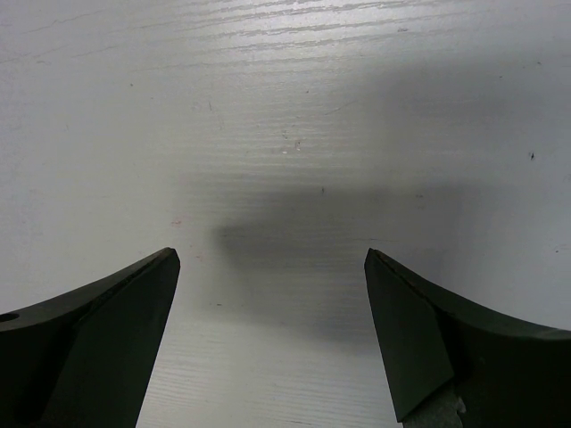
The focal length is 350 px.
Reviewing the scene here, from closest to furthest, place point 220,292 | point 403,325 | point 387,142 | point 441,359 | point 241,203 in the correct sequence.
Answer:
point 441,359
point 403,325
point 387,142
point 241,203
point 220,292

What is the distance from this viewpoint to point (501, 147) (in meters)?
0.133

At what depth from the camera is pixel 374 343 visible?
184mm

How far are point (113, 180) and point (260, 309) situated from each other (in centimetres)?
10.2

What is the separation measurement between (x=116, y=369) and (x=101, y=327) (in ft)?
0.054

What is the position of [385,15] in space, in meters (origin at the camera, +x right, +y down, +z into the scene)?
(0.036, -0.073, 0.124)

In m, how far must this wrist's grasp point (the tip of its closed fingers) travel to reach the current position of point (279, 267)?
0.029

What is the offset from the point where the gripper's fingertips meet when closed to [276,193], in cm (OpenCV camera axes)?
(0.2, -2.8, 1.2)

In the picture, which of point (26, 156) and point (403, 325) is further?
point (26, 156)

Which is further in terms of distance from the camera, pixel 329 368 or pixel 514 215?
pixel 329 368

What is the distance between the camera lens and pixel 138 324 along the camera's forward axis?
0.358ft

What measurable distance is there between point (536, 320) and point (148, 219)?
0.195 meters

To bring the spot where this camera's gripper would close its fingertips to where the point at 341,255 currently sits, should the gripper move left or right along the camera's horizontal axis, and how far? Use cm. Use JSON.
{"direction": "right", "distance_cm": 3.3}

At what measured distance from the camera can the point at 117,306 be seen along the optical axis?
0.095 m

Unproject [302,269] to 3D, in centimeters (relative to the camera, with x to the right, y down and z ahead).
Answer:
(0.8, 2.5, 17.5)

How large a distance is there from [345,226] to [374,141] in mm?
40

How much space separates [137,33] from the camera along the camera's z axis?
0.145 m

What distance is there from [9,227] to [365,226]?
0.209m

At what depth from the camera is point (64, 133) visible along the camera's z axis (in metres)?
0.172

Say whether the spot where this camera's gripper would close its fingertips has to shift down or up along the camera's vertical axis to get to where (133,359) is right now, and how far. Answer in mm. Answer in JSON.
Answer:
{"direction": "down", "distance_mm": 26}

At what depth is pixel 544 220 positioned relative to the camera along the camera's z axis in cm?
14.0

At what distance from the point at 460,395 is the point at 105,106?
6.88 inches

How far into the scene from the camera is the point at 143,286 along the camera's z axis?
11.3cm

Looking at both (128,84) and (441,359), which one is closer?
(441,359)

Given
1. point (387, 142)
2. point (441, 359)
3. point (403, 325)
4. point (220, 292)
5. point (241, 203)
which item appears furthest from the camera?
point (220, 292)

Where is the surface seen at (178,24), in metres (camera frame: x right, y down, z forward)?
(-0.043, -0.079, 0.140)

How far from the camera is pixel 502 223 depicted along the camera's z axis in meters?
0.144
